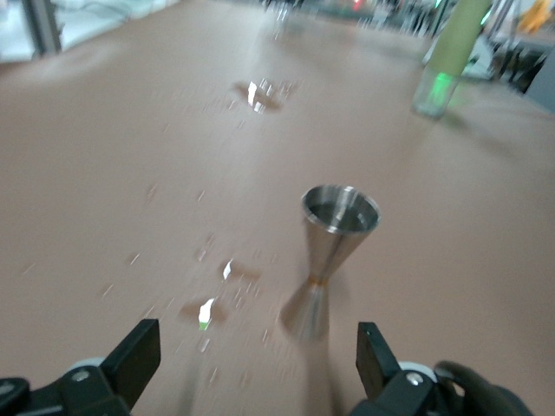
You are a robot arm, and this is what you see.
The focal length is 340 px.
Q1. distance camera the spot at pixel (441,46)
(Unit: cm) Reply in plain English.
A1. The depth of the spot at pixel (441,46) is 64.5 cm.

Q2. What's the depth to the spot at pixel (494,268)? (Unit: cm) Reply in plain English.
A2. The spot at pixel (494,268) sits 36.2 cm from the camera.

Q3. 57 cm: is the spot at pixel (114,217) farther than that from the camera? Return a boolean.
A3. false

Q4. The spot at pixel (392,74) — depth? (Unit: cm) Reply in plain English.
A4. The spot at pixel (392,74) lies at roughly 94.2 cm from the camera.

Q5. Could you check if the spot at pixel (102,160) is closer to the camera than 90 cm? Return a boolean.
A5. true

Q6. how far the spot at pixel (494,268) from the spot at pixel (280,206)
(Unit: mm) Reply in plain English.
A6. The segment joining the spot at pixel (494,268) and the spot at pixel (280,206) has a length of 244 mm.

